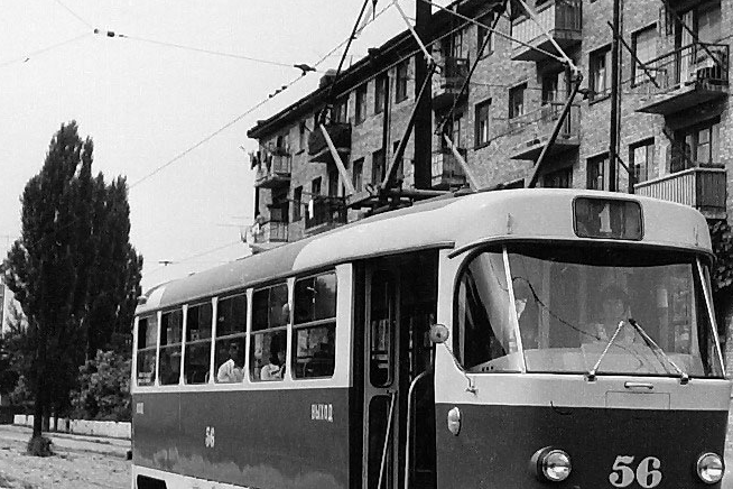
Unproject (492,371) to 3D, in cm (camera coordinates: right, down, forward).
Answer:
(89, 90, 995)

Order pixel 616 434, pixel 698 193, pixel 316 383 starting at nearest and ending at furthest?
pixel 616 434
pixel 316 383
pixel 698 193

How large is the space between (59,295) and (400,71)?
1561cm

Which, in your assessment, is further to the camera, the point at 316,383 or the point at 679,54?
the point at 679,54

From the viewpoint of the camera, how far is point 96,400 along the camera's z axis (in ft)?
246

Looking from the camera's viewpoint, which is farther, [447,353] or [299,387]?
[299,387]

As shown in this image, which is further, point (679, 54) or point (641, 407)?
point (679, 54)

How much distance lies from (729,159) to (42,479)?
1746cm

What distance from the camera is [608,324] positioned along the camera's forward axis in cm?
1014

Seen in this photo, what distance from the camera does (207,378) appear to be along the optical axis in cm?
1589

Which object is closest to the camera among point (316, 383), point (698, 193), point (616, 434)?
point (616, 434)

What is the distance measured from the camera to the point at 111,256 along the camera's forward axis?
240ft

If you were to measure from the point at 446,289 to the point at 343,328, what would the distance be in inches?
61.9

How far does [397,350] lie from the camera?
11.6 meters

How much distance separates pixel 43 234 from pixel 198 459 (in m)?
36.4

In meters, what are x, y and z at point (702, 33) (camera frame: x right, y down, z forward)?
(8.45, -5.32, 35.52)

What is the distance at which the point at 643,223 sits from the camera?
34.7 ft

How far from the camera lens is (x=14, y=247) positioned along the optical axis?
51.1 meters

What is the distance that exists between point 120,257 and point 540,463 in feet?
214

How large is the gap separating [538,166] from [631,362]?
661 cm

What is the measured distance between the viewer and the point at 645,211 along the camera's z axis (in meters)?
10.6

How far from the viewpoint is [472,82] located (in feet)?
157

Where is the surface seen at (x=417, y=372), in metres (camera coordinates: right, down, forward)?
(0.41, 1.04, 11.44)
